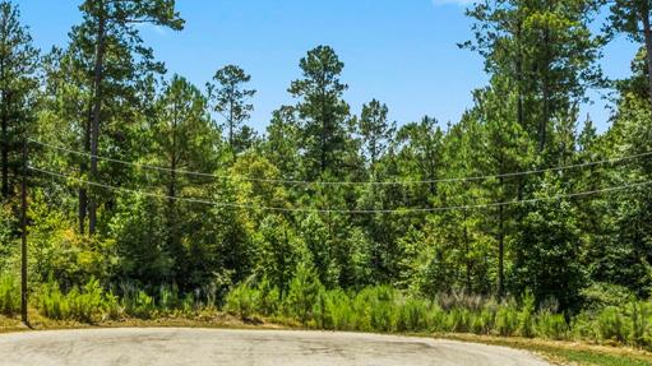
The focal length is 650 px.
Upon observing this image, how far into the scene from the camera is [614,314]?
2773 cm

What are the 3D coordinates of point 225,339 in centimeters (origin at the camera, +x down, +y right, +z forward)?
(550, -355, 2227)

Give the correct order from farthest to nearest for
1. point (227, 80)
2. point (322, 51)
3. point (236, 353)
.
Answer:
point (227, 80), point (322, 51), point (236, 353)

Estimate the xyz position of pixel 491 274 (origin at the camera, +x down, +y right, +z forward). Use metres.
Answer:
(5.15, 9.04, 36.81)

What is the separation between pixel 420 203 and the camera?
2044 inches

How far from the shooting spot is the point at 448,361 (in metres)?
19.6

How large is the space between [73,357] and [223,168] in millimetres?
24611

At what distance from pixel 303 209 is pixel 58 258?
50.9 feet

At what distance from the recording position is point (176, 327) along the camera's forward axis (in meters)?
27.2

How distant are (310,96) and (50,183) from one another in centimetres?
2238

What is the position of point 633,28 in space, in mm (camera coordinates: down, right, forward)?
(-7065, 14188, 32876)

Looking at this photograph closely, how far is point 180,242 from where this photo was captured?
33148 mm

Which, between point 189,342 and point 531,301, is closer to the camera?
point 189,342

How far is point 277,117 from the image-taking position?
234ft

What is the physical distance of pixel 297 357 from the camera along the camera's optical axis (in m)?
19.0

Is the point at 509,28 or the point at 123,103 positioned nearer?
the point at 123,103

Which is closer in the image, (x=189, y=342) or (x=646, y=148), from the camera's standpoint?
(x=189, y=342)

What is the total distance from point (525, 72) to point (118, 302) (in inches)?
1180

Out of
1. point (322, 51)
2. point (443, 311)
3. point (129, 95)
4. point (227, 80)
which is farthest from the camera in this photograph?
point (227, 80)

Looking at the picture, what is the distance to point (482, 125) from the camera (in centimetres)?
3769

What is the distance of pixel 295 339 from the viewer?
23385 millimetres

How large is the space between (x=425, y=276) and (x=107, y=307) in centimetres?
1762

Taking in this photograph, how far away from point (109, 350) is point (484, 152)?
23189mm
